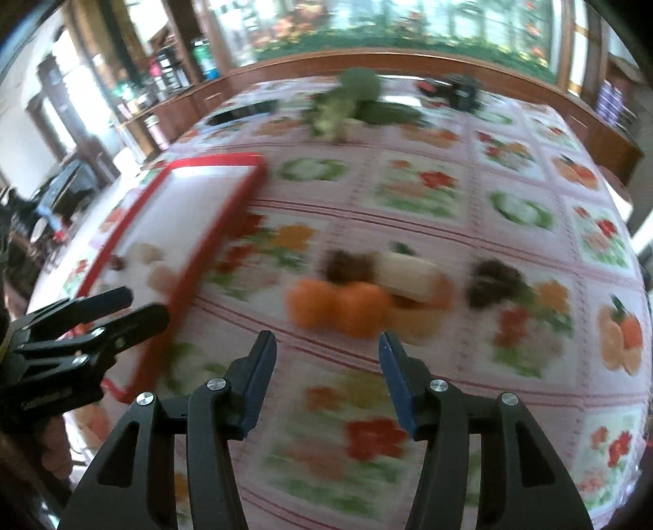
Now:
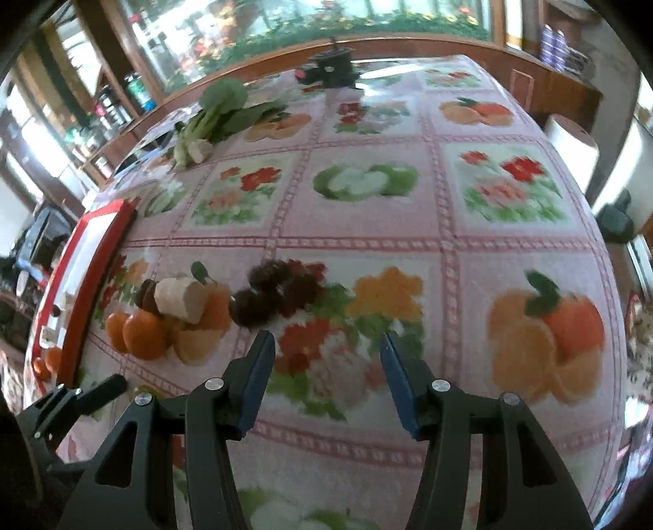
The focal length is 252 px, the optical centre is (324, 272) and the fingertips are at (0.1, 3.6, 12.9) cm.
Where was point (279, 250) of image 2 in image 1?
[484, 250]
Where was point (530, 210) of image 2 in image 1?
[611, 257]
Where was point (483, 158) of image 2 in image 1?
[586, 214]
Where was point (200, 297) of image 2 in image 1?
[437, 278]
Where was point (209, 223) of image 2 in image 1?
[398, 207]
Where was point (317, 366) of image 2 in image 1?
[523, 341]
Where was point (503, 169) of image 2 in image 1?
[597, 225]
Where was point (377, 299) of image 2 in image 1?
[548, 297]
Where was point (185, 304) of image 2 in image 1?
[429, 283]
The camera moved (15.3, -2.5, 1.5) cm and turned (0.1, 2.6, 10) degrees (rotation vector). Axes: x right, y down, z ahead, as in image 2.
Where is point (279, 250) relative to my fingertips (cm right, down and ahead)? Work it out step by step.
Same point in image 1: (484, 250)
Lens distortion: too large to triangulate
Depth by eye ~ 17.5 cm
Right of the camera = (x - centre x) * depth / focal length = (279 - 324) * 17.5 / 252 = -3.1 cm
Down from the camera = (y - centre y) * depth / focal length = (250 - 272) * 17.5 / 252 = -1.5 cm
Offset = (right, down, depth) - fingertips = (-3.1, -1.5, 17.5) - (0.1, 3.6, 12.9) = (-3.2, -5.1, 4.6) cm
Between the fingers? no
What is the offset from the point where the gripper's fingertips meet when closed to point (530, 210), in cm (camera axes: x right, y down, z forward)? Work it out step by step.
Same point in image 1: (611, 257)
Lens distortion: too large to triangulate
Depth by eye ~ 12.9 cm
Right of the camera ~ 14.6 cm
Down from the camera ~ -4.4 cm
Offset = (right, down, depth) - fingertips = (14.6, -4.4, 12.9) - (0.1, 3.6, 12.9) = (14.5, -8.0, 0.0) cm
Between the fingers? no
